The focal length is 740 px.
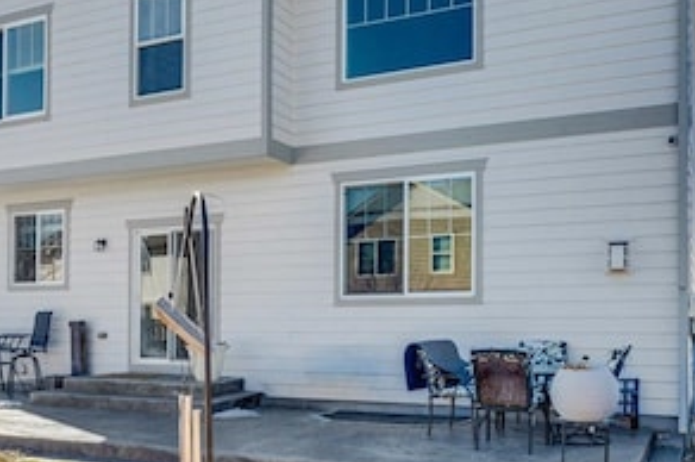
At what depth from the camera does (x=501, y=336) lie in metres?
8.27

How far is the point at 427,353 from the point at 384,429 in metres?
0.88

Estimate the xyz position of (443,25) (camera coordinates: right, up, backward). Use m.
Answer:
(1.17, 2.46, -8.84)

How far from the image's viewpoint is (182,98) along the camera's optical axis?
9655 mm

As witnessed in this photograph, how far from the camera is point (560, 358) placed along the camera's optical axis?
766 cm

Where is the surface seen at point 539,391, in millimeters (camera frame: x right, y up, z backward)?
(1846, -1538, -7053)

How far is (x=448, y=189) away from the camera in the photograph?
869 centimetres

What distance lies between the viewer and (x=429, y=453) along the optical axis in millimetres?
6211

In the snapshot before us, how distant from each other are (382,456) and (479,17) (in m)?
5.15

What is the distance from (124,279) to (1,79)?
3.64m

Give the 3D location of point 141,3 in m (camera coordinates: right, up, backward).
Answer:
(-2.76, 3.07, -10.16)

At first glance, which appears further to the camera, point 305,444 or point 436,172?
point 436,172

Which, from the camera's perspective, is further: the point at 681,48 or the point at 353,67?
the point at 353,67

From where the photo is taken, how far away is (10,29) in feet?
36.7

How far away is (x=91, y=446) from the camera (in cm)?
694

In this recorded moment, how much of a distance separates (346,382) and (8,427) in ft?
12.2

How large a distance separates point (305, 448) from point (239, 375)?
3426 mm

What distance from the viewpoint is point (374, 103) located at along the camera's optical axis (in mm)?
9141

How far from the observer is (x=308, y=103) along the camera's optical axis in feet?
31.2

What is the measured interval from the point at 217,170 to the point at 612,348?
5339 millimetres
